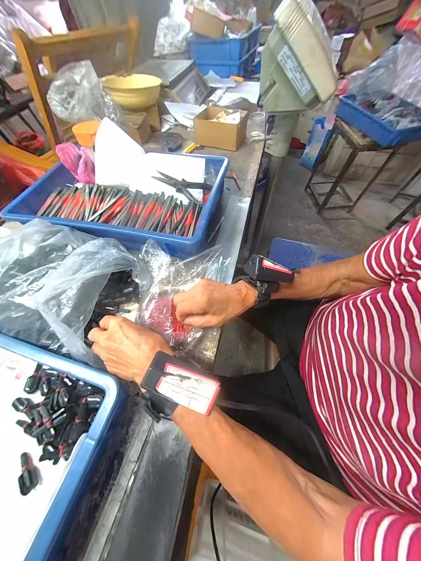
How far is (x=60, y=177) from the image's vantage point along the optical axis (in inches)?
17.07

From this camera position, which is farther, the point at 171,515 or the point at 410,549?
the point at 171,515

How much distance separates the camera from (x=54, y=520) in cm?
15.6

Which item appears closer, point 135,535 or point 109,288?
point 135,535

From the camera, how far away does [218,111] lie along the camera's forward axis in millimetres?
589

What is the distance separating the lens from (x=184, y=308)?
256 millimetres

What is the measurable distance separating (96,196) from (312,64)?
0.467 metres

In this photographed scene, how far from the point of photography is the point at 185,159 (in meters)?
0.435

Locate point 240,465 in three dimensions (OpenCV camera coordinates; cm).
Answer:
(2.8, 17.4, 16.9)

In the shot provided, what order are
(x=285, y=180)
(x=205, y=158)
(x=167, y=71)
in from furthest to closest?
(x=285, y=180) > (x=167, y=71) > (x=205, y=158)

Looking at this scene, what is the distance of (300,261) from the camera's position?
3.251 ft

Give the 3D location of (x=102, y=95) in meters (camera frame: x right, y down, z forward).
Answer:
(-0.303, -0.519, 0.507)

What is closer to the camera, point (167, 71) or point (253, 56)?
point (167, 71)

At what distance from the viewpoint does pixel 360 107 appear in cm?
91.3

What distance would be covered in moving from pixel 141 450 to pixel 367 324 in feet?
1.066

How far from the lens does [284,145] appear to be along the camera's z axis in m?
0.503

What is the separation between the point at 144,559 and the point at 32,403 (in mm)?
225

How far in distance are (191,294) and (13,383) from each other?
0.298 metres

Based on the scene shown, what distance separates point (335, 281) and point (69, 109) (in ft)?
2.507

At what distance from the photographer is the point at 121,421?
0.242m

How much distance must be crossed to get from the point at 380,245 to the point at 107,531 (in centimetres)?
47.8

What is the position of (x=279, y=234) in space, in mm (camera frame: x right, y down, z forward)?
(490, -326, 1285)

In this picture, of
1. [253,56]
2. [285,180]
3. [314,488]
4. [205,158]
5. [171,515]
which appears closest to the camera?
[314,488]
